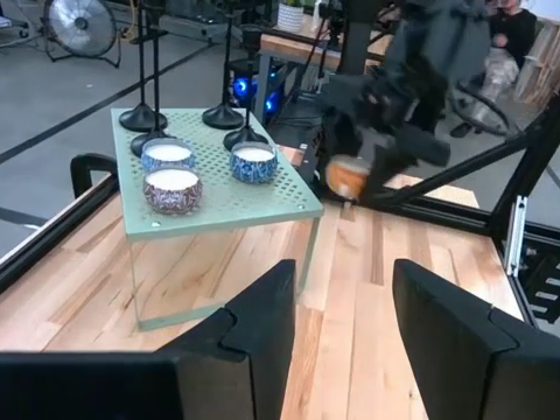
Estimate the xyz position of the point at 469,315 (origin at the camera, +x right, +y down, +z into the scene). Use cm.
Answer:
(3.6, 2.0, 6.8)

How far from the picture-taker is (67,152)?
7.669ft

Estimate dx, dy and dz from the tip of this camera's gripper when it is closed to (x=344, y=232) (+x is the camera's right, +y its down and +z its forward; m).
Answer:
(0.106, 0.024, 0.613)

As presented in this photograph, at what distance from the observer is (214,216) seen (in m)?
0.438

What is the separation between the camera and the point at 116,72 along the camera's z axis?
3.470m

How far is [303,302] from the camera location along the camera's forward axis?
57.7 cm

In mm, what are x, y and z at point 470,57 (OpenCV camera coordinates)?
(197, -158, 374)

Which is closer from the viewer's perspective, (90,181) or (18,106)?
(90,181)

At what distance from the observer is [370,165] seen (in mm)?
438

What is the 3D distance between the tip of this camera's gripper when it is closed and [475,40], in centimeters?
37.5

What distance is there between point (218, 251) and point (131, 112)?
25.9cm

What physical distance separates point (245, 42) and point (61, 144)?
228.2cm

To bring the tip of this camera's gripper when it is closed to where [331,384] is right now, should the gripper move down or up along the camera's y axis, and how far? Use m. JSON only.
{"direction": "down", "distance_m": 0.196}

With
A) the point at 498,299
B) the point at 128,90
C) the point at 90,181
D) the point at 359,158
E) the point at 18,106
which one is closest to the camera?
the point at 359,158

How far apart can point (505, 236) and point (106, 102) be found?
9.781ft

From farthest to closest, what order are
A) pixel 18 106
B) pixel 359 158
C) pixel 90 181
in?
pixel 18 106
pixel 90 181
pixel 359 158

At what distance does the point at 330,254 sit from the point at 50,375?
65.0cm

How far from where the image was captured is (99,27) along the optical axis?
341.9 cm

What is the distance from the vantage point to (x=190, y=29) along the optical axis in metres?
4.666

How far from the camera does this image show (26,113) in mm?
2643

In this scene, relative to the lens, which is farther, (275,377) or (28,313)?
(28,313)

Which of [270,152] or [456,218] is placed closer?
[270,152]

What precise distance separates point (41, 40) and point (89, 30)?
0.613m

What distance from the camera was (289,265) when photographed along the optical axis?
99 millimetres

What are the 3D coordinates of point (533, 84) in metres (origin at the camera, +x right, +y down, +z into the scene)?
(3.096, -1.535, 4.336)

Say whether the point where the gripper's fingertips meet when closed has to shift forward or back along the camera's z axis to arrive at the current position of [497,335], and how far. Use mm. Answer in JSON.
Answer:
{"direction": "back", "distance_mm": 48}

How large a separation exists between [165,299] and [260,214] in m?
0.209
